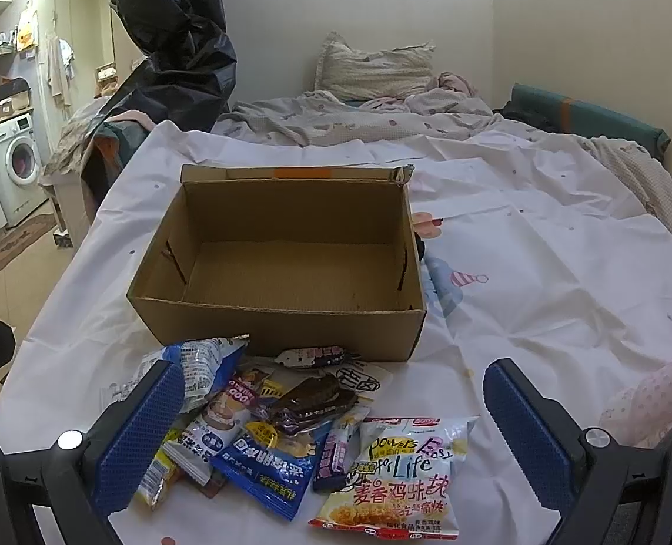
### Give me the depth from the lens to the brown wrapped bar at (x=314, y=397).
0.303 m

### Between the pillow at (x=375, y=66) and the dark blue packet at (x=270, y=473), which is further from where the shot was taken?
The pillow

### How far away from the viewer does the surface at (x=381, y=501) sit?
0.202 m

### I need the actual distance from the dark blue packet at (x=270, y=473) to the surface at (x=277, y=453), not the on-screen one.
0.018 m

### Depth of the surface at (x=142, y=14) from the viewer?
0.895 m

